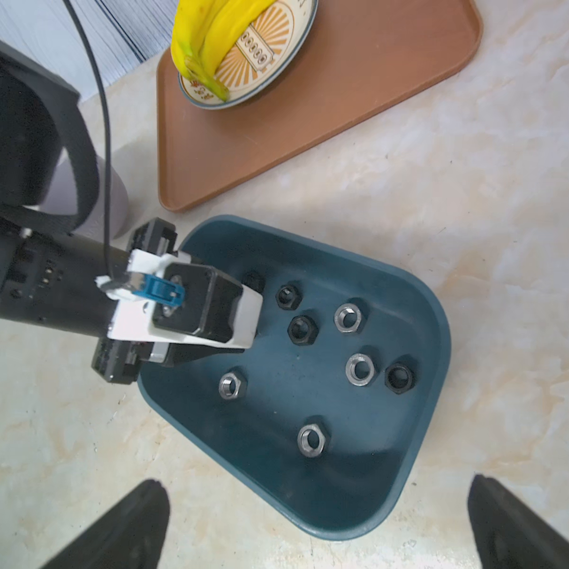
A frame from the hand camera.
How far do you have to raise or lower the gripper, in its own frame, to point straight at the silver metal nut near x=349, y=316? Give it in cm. 4.7 down
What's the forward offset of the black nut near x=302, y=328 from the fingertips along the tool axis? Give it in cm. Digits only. 18.3
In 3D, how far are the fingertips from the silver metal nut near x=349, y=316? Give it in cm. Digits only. 18.7
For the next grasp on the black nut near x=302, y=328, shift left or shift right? left
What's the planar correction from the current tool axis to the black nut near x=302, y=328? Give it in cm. 1.8 left and 6.1 down
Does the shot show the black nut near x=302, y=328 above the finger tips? yes
